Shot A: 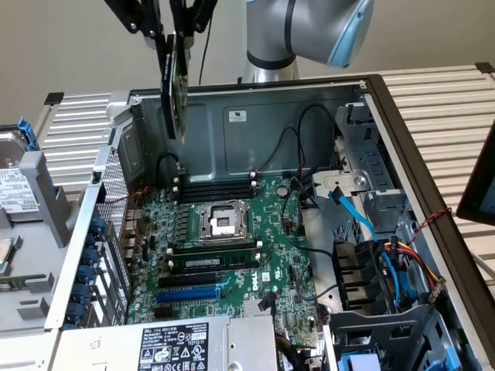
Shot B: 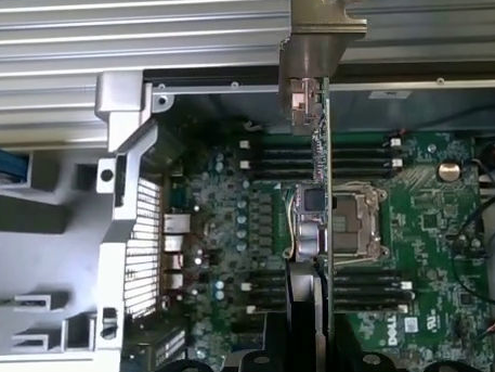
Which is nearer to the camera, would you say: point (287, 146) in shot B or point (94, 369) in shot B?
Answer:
Point (94, 369) in shot B.
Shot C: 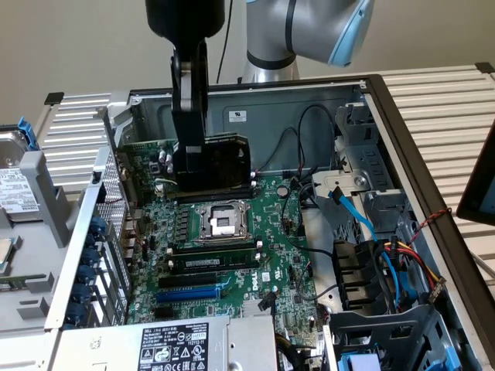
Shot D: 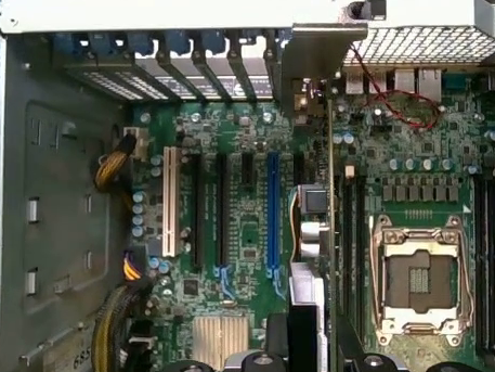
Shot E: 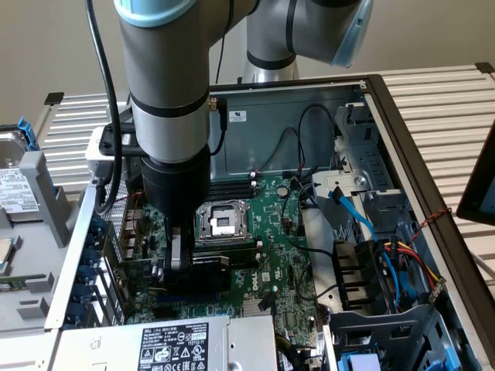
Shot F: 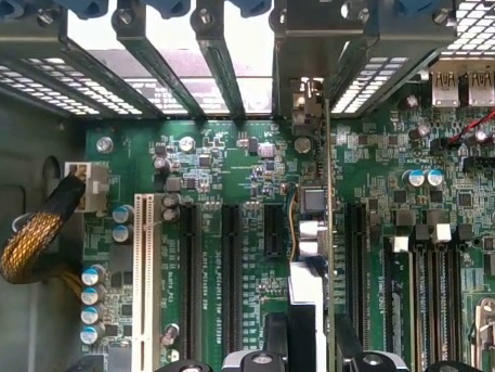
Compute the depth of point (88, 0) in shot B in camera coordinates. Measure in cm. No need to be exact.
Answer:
50 centimeters.
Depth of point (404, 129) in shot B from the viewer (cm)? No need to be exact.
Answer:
41 centimeters.
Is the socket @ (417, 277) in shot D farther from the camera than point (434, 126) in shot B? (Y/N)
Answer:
N.
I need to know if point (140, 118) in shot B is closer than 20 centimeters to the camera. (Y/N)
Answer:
N.
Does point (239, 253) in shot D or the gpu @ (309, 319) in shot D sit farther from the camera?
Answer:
Point (239, 253) in shot D.
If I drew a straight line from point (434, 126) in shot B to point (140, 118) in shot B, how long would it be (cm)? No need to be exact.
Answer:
27 centimeters.
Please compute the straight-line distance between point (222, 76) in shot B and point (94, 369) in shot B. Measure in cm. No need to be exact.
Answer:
20 centimeters.
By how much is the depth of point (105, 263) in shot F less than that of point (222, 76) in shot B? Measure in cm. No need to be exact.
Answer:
7 centimeters.
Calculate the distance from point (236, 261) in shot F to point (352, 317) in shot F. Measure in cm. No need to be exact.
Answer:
6 centimeters.
